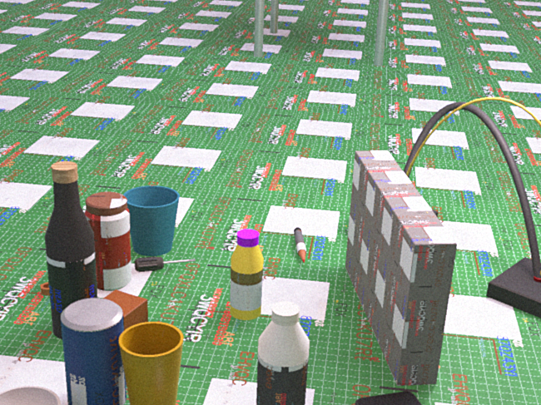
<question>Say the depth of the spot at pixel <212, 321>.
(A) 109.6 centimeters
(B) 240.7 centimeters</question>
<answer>(A) 109.6 centimeters</answer>
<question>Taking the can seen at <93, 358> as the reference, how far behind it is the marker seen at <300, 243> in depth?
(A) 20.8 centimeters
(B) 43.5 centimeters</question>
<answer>(B) 43.5 centimeters</answer>
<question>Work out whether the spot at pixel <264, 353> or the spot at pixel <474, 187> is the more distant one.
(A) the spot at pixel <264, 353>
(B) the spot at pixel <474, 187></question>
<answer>(B) the spot at pixel <474, 187></answer>
